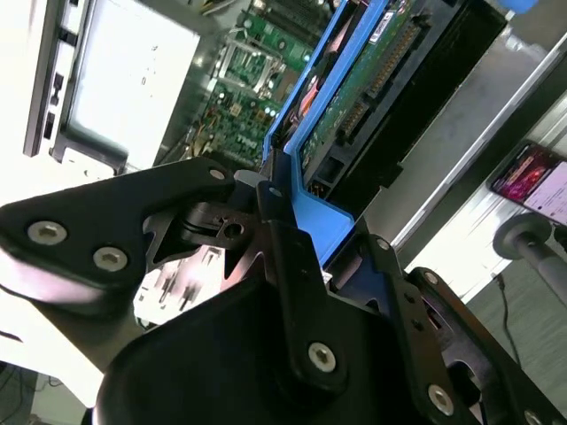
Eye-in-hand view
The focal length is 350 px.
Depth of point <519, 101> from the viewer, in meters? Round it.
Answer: Looks like 0.27 m.
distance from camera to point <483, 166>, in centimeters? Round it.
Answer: Estimated at 29 cm.
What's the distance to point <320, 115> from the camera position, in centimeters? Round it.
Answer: I'd estimate 16 cm.
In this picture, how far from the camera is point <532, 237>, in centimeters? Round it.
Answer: I'd estimate 50 cm.
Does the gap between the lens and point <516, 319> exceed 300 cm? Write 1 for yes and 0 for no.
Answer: 0
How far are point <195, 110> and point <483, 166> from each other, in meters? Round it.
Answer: Straight line: 0.31 m.
